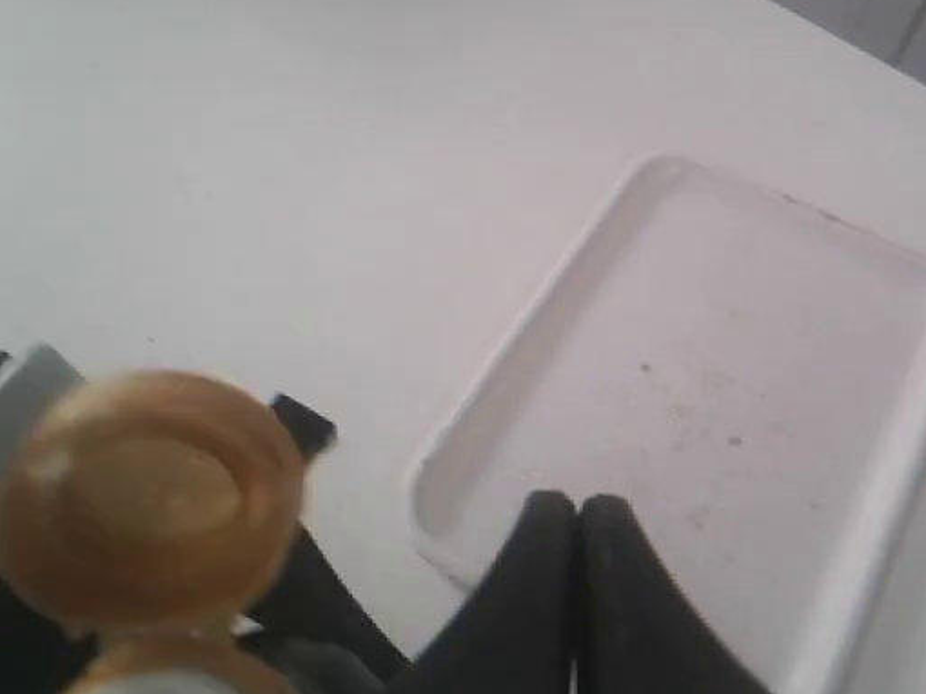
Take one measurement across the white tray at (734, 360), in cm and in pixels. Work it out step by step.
Real size ≈ 19.6 cm
Edge pixels: (505, 343), (906, 499)
Apparent size = √((906 - 505)² + (499 - 343)²) = 430 px
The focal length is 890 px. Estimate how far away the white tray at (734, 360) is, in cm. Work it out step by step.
Distance = focal length × real size / apparent size = 890 × 19.6 / 430 = 40.6 cm
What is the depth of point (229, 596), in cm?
13.3
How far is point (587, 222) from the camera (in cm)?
46.8
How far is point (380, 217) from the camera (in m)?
0.466
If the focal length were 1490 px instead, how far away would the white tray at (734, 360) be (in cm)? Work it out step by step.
Distance = focal length × real size / apparent size = 1490 × 19.6 / 430 = 67.9 cm
